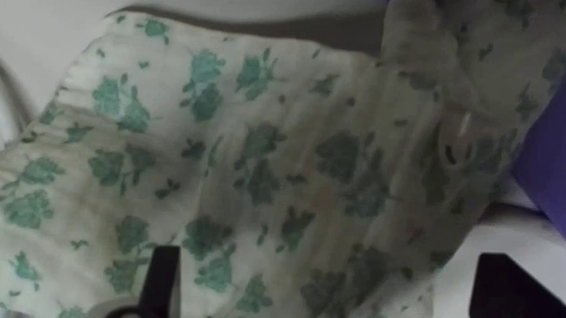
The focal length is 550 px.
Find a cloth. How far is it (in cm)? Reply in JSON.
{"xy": [254, 175], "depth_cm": 17.2}
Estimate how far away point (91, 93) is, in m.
0.21
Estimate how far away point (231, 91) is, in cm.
19.9
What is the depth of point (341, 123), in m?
0.16
